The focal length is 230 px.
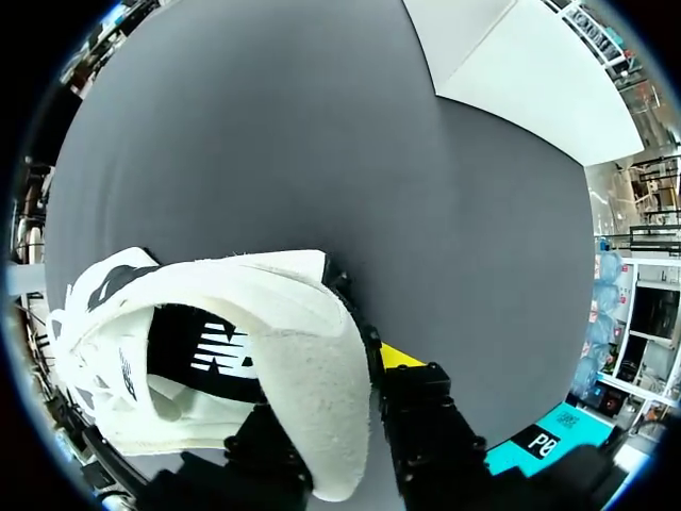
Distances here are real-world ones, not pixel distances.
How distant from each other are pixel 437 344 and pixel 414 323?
2.9 centimetres

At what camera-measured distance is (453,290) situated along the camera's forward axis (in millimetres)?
156

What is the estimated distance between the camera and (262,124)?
0.435ft

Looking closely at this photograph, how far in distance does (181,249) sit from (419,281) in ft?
0.576

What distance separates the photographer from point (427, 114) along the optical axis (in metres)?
0.150

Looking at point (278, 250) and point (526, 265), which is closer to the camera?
point (278, 250)

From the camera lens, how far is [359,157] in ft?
0.471

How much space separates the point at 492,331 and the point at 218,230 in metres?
0.231

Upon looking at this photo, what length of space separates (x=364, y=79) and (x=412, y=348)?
22.1 cm

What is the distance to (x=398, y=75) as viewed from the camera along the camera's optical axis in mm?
146

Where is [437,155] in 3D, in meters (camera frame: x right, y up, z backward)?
(0.063, 0.082, -0.152)

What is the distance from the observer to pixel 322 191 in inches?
5.55

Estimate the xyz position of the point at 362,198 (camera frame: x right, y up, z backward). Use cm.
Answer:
(0.4, 4.2, -14.5)

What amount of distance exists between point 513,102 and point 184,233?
0.302 metres

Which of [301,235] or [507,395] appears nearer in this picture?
[301,235]

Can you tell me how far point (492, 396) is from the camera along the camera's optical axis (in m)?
0.170

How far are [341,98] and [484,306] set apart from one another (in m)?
0.203

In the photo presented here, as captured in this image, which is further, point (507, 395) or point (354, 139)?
point (507, 395)

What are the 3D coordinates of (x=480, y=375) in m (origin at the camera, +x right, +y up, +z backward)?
(0.115, -0.105, -0.165)

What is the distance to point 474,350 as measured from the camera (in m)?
0.162

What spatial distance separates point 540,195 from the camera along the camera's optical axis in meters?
0.171
